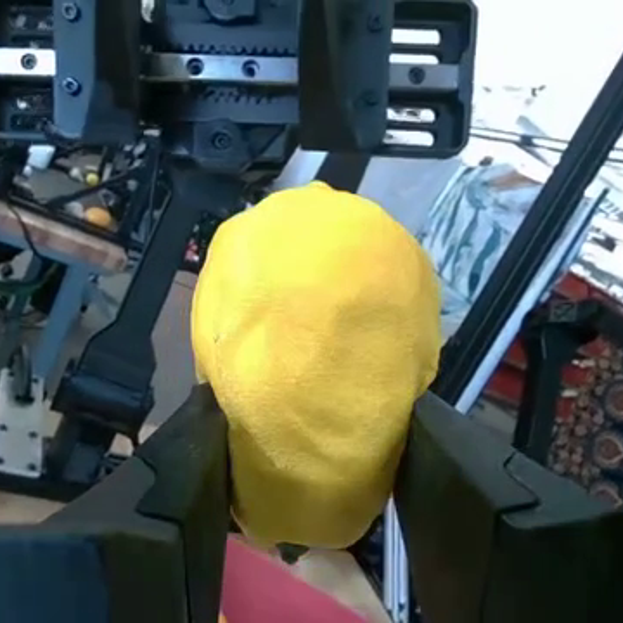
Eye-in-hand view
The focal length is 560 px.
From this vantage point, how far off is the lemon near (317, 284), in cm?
8.7
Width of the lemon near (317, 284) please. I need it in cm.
4.1
